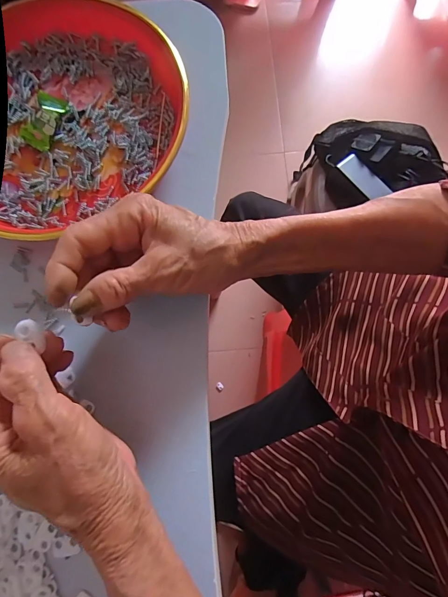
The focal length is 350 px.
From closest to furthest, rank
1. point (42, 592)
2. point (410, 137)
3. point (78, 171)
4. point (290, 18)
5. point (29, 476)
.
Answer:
point (29, 476) < point (42, 592) < point (78, 171) < point (410, 137) < point (290, 18)

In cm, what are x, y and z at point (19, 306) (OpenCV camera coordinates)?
(-16.0, 0.6, 27.2)

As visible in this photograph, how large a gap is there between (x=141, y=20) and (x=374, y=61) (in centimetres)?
148.2

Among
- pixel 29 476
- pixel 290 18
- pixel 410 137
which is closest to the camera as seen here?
pixel 29 476

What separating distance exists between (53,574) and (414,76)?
6.072 ft

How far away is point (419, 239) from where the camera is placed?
0.264 meters

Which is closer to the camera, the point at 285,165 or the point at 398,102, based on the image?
the point at 285,165

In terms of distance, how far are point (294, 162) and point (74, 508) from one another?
1.121 m

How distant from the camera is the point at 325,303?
0.447 m

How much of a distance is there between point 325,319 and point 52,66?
0.392 meters

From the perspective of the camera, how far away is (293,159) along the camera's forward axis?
43.53 inches

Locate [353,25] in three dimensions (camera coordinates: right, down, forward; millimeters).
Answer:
(508, -1073, 1365)

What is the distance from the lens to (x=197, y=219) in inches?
8.66

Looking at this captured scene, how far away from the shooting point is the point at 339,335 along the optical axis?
0.414m

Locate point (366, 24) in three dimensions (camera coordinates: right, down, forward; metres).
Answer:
(0.558, -1.079, 1.363)

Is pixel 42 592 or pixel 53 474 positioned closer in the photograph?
pixel 53 474

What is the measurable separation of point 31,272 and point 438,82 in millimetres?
1782

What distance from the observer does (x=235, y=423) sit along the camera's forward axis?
488mm

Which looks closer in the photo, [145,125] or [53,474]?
[53,474]

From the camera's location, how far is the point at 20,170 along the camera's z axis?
29.3 centimetres

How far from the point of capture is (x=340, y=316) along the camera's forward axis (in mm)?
420

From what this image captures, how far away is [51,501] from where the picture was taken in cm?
16.5
